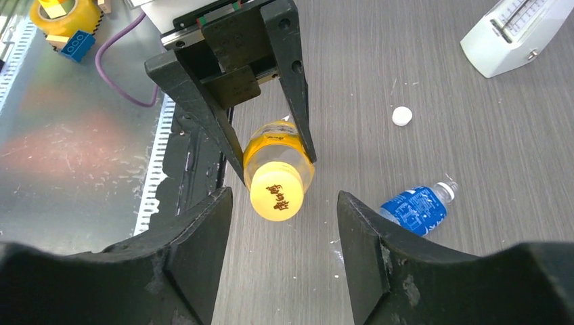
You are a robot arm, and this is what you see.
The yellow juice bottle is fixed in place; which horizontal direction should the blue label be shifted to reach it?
left
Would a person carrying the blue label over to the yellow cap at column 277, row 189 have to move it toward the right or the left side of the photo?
left
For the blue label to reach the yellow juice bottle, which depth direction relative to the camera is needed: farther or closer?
closer
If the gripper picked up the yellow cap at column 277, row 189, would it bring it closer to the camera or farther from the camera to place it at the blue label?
farther
